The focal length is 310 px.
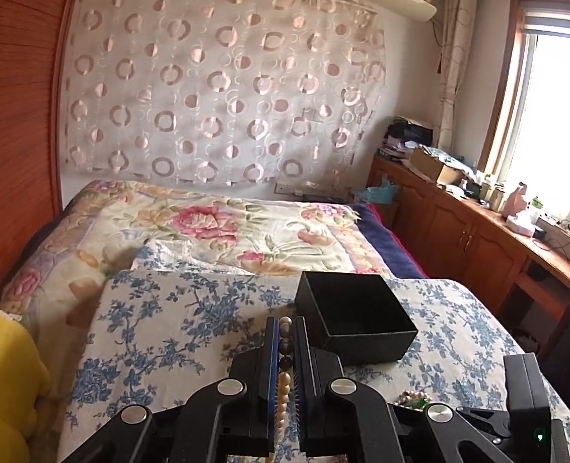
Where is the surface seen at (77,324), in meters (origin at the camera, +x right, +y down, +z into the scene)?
(-0.468, 0.202, 0.561)

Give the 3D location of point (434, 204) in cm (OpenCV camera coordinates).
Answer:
(92.6, -18.0, 176.0)

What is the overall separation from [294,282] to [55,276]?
0.630m

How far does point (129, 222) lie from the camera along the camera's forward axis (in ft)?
3.649

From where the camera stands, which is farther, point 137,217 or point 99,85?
point 99,85

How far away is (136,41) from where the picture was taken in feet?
5.160

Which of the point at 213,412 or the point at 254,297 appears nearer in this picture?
the point at 213,412

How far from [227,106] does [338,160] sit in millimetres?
915

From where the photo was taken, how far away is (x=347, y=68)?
6.576 feet

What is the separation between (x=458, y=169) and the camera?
173.0 centimetres

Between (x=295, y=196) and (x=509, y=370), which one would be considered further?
(x=295, y=196)

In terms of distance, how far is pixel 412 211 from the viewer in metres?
1.954

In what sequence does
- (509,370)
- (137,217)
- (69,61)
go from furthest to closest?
(69,61)
(137,217)
(509,370)

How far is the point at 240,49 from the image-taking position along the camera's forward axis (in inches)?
70.63

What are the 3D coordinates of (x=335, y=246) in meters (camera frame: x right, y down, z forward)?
(0.208, 0.061, 1.278)

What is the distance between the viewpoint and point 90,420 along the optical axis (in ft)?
0.695

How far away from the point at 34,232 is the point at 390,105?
243.3cm

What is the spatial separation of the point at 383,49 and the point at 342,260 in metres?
1.797

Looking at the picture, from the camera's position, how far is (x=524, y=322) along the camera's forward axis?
4.482 ft

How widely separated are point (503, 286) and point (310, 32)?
1.970 meters

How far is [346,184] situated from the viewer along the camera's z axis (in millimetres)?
2413

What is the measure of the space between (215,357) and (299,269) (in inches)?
28.71

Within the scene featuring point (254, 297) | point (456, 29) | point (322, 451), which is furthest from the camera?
point (456, 29)
